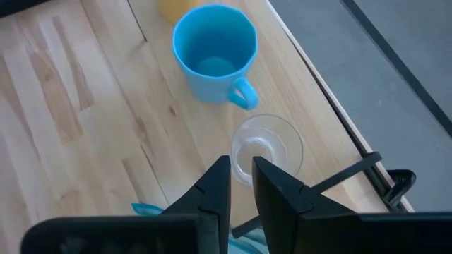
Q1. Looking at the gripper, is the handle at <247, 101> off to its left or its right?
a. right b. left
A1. a

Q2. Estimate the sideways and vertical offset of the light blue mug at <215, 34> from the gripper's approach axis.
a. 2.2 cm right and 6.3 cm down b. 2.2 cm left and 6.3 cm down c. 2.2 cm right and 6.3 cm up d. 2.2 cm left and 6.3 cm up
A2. d

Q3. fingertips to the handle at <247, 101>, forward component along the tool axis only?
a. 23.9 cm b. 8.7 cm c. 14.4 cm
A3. c

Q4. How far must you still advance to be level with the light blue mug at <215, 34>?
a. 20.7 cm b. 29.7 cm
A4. a

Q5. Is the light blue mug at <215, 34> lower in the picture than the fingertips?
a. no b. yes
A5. a

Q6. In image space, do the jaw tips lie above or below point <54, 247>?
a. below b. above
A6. b

